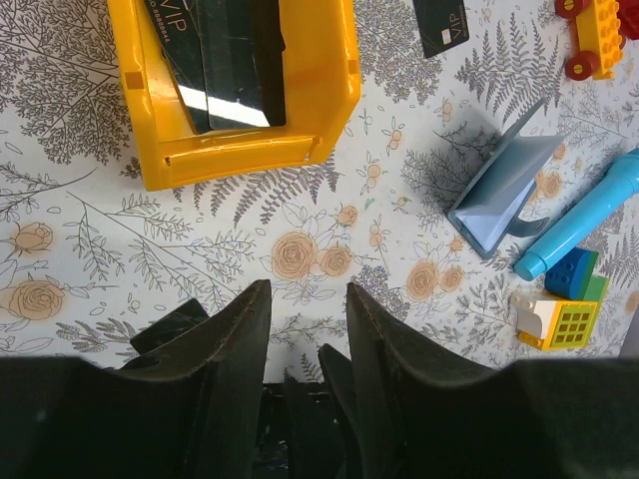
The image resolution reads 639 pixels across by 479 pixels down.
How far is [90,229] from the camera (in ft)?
0.80

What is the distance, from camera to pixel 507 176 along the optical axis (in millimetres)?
332

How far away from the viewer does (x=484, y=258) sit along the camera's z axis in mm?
418

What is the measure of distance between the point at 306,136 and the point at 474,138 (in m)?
0.21

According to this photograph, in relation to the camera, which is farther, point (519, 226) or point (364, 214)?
point (519, 226)

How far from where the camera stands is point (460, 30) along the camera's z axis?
337 millimetres

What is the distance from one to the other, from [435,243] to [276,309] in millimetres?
173

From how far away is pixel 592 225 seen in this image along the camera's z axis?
44.7 centimetres

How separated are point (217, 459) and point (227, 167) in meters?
0.19

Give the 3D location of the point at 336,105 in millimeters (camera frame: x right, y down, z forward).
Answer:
(14, -79, 225)

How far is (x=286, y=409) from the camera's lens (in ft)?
1.06

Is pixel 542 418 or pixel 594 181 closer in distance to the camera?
pixel 542 418

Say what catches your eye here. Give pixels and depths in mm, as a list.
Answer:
- yellow bin [240, 150]: 233 mm
- open card holder [499, 190]: 332 mm
- floral cloth [120, 249]: 255 mm
- blue tube toy [589, 215]: 446 mm

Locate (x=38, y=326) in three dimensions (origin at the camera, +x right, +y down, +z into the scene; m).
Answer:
(-0.173, 0.053, 0.244)

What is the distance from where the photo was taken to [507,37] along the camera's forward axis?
36.3 cm

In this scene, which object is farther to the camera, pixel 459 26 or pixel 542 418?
pixel 459 26

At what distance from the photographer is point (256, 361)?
11.3 centimetres

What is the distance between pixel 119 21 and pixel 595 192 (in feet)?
1.70
